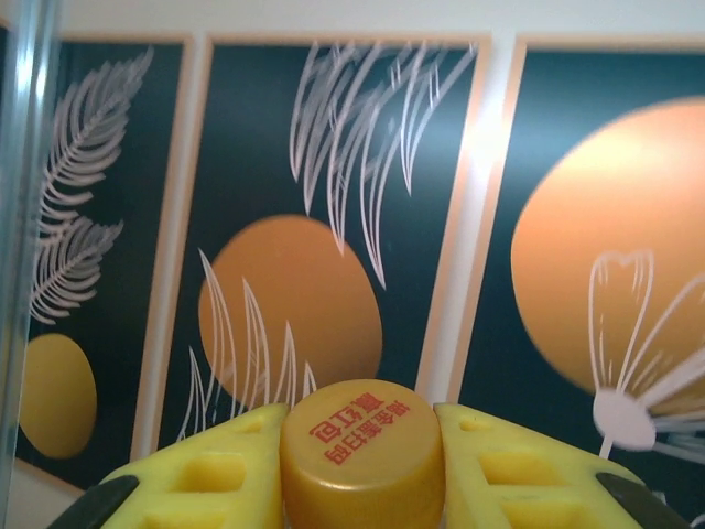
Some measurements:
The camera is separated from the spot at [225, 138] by 50.6 centimeters.
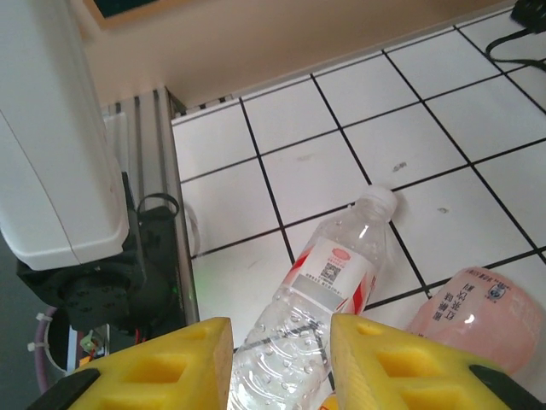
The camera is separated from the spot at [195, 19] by 42.5 centimeters.
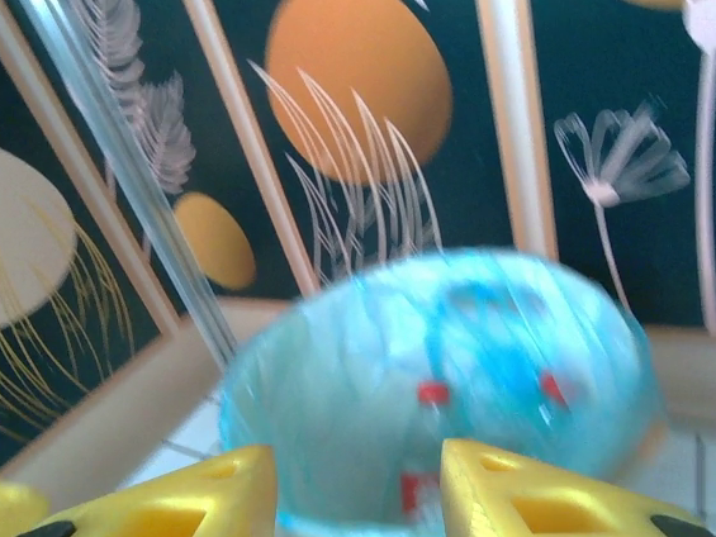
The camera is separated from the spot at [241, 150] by 69.5 centimeters.
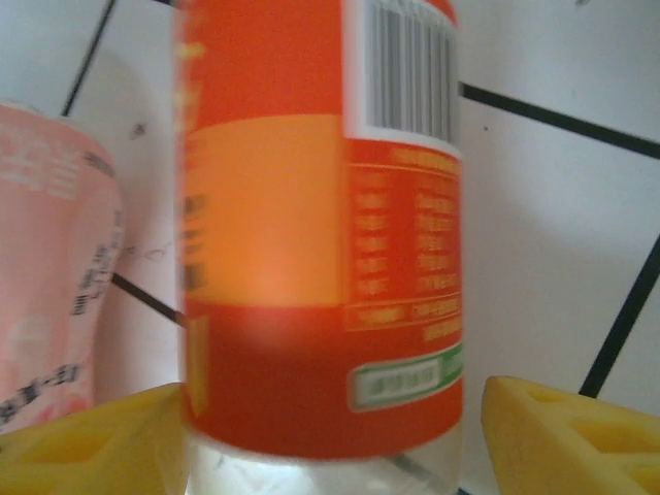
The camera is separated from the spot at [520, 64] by 11.0 centimeters.
